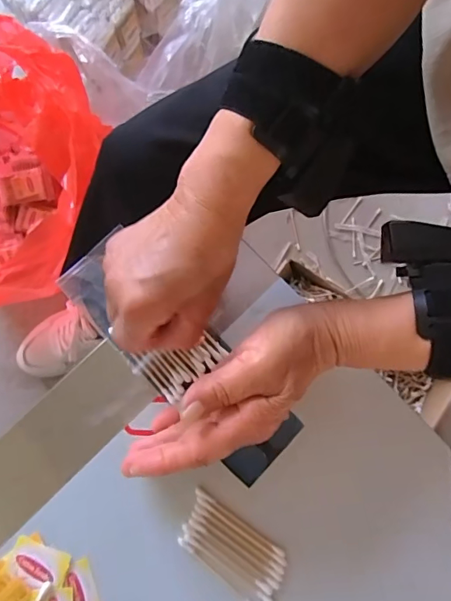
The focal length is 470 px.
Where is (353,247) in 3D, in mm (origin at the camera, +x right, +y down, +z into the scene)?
(220, -99, 832)

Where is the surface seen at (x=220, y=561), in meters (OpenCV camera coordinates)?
(-0.006, 0.176, 0.339)

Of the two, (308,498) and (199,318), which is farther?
(308,498)

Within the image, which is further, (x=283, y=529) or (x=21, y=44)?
(x=21, y=44)

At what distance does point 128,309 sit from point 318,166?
6.00 inches

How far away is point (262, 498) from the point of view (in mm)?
349

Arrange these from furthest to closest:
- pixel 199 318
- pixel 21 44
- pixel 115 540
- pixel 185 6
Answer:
pixel 185 6
pixel 21 44
pixel 115 540
pixel 199 318

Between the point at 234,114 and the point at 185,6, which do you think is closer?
the point at 234,114

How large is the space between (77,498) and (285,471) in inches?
5.88

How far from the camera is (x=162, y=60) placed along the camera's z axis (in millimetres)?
641

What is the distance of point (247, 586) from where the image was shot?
340mm

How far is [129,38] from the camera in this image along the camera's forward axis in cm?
73.9

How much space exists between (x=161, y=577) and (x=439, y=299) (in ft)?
0.856

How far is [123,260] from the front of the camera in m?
0.285

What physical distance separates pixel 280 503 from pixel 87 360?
172 millimetres

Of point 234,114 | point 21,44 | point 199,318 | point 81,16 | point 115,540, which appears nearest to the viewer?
point 234,114

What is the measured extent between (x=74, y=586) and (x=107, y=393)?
12.8 cm

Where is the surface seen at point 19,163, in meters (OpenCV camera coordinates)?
(-0.367, -0.245, 0.775)

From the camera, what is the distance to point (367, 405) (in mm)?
354

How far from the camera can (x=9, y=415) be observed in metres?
0.779

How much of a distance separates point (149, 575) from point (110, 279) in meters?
0.209

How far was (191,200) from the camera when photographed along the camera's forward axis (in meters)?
0.276

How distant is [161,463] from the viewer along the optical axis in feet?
0.969
